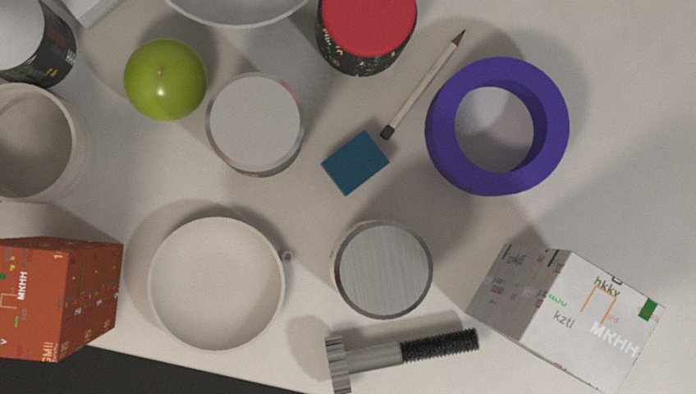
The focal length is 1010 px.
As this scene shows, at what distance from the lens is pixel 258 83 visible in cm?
74.4

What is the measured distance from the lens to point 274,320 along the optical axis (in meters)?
0.83

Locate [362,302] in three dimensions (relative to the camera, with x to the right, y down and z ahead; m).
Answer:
(0.011, 0.078, 0.744)

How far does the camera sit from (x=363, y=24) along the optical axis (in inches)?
29.74

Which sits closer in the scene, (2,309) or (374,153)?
(2,309)

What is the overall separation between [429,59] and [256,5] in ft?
0.50

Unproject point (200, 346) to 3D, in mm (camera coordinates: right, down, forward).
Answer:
(-120, 122, 824)

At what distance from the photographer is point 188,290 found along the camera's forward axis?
33.16 inches

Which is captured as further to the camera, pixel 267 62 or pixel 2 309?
pixel 267 62

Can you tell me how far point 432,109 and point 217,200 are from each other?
0.19 meters

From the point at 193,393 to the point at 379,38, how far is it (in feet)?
3.53

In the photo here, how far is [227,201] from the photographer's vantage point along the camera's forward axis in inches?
33.46

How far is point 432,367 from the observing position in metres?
0.86

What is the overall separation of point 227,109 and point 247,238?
0.14 meters

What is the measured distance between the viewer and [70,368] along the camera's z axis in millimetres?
1682

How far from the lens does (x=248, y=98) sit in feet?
2.44

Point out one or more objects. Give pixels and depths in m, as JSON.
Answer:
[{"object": "box", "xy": [56, 295], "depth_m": 0.634}, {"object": "can", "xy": [255, 124], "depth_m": 0.743}]
